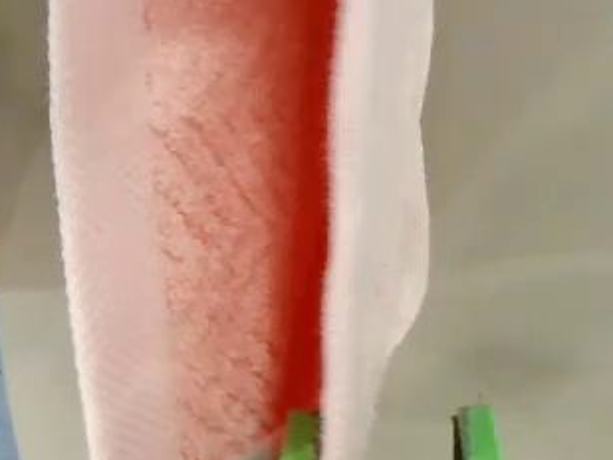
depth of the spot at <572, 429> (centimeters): 53.6
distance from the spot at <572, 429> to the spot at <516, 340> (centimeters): 9.2
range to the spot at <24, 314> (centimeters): 60.7
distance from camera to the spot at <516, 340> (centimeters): 53.2
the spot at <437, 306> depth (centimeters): 53.9
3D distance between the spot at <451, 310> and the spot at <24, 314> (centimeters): 36.9
